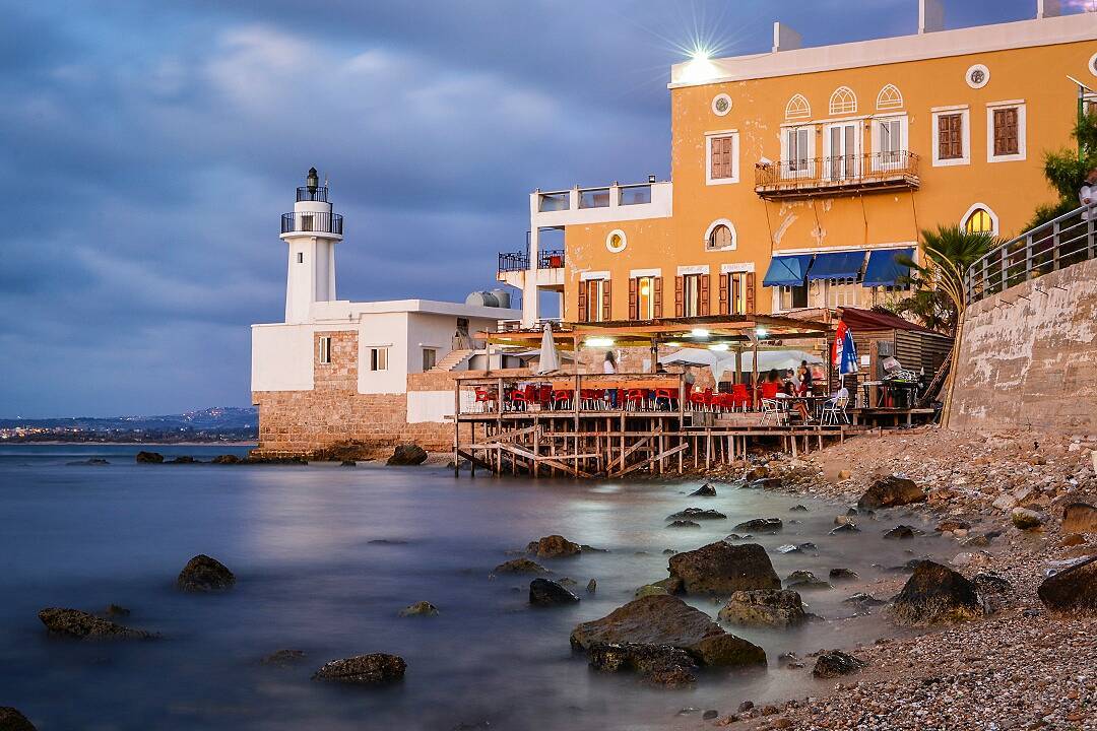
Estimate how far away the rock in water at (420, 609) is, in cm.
1250.0
